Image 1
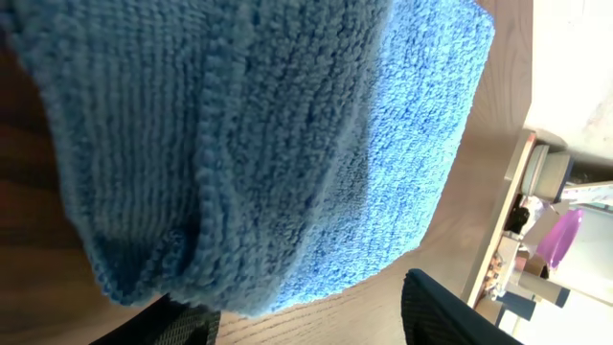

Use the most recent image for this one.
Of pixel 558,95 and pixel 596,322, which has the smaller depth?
pixel 558,95
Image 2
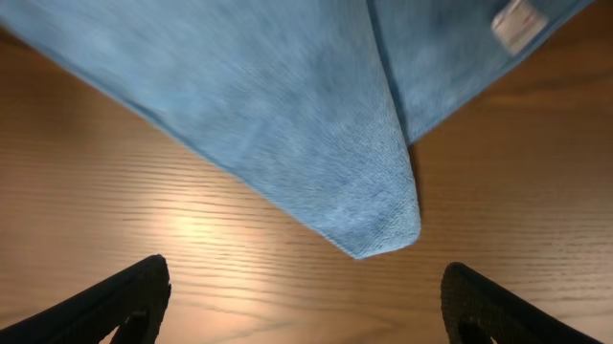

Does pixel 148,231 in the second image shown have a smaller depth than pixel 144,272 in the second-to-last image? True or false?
false
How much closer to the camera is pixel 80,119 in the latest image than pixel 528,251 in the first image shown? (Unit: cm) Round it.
118 cm
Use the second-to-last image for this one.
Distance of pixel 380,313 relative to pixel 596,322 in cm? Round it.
about 196 cm
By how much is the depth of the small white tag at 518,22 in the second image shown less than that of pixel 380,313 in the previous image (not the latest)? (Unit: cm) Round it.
11 cm
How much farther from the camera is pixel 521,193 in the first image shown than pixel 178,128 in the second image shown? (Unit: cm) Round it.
85 cm
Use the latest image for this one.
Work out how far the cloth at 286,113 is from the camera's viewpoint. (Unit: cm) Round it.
about 20 cm
